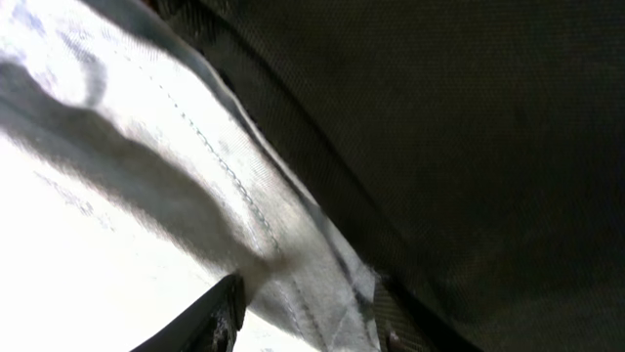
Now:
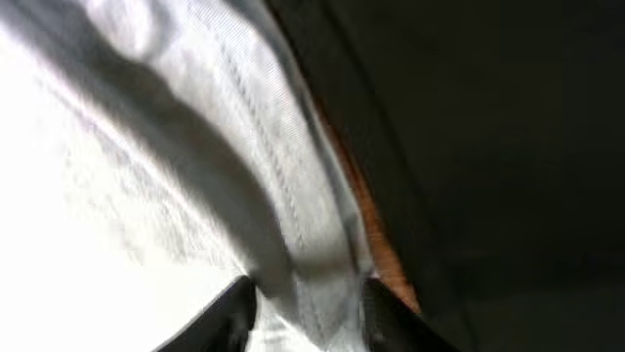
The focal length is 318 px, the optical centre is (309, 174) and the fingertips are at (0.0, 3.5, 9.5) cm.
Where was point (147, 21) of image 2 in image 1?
[80, 67]
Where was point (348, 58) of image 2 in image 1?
[272, 82]
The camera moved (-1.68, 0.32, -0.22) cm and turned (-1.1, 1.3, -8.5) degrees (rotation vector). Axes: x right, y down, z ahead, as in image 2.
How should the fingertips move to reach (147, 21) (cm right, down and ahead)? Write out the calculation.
Match in image 1: (80, 67)
Lens distortion: small
Without the rotation = (80, 67) rotated by (1.1, -1.3, 8.5) degrees = (86, 24)
Disparity in x = 86 − 147 = -61 px
Pixels from centre = 86 − 309 = -223 px
Depth = (focal length × move right − pixels from centre × move ahead) ÷ disparity = (318 × (-1.68) − (-223) × (-0.22)) ÷ (-61) = (-534.24 − 49.06) ÷ (-61) = -583.3 ÷ (-61) = 9.6 cm
Right of the camera = (x − centre x) × depth ÷ focal length = (147 − 309) × 9.6 ÷ 318 = -4.9 cm
Down from the camera = (y − centre y) × depth ÷ focal length = (21 − 174) × 9.6 ÷ 318 = -4.6 cm
Offset = (right, down, depth) − fingertips = (-4.9, -4.6, 9.6) − (0.0, 3.5, 9.5) = (-4.9, -8.1, 0.1) cm
Would the fingertips close on that exact spot? no
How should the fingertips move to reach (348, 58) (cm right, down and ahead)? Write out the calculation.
Match in image 1: (272, 82)
Lens distortion: small
Without the rotation = (272, 82) rotated by (1.1, -1.3, 8.5) degrees = (279, 70)
Disparity in x = 279 − 348 = -69 px
Pixels from centre = 279 − 309 = -30 px
Depth = (focal length × move right − pixels from centre × move ahead) ÷ disparity = (318 × (-1.68) − (-30) × (-0.22)) ÷ (-69) = (-534.24 − 6.6) ÷ (-69) = -540.84 ÷ (-69) = 7.8 cm
Right of the camera = (x − centre x) × depth ÷ focal length = (348 − 309) × 7.8 ÷ 318 = 1.0 cm
Down from the camera = (y − centre y) × depth ÷ focal length = (58 − 174) × 7.8 ÷ 318 = -2.8 cm
Offset = (right, down, depth) − fingertips = (1.0, -2.8, 7.8) − (0.0, 3.5, 9.5) = (1.0, -6.3, -1.7) cm
Would the fingertips close on that exact spot? no
